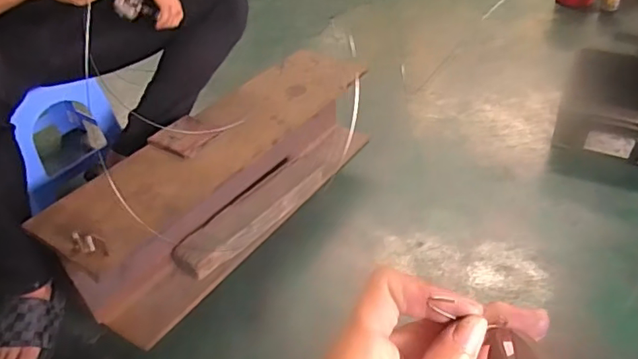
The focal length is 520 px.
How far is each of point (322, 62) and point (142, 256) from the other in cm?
58.1

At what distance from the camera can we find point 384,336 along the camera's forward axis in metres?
0.206

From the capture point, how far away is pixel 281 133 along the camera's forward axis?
101.4cm

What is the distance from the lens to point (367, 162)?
1219 millimetres

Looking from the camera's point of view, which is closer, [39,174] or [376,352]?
[376,352]

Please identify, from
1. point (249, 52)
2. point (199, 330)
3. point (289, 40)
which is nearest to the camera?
point (199, 330)

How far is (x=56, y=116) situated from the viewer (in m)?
1.351

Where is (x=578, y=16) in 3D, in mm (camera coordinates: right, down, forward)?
(971, -611, 1862)

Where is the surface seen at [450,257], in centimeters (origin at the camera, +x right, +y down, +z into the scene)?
(25.5, 15.1, 98.9)

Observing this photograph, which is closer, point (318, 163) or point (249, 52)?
point (318, 163)

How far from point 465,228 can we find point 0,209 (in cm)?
81.0

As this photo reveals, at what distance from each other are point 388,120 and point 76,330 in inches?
33.64

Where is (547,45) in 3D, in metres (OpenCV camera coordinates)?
(0.762, -0.448, 1.669)

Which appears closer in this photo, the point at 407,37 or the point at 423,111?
the point at 423,111

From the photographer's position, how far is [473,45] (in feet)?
5.609

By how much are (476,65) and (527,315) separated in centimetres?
149.9

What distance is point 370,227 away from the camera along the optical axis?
3.434 ft

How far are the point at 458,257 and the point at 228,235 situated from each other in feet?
1.457

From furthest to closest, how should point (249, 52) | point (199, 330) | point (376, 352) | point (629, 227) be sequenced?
point (249, 52), point (629, 227), point (199, 330), point (376, 352)

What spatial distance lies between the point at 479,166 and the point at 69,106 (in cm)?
103.8

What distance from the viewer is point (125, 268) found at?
950 mm

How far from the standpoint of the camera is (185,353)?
2.796 ft

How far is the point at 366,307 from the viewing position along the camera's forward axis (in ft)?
0.682
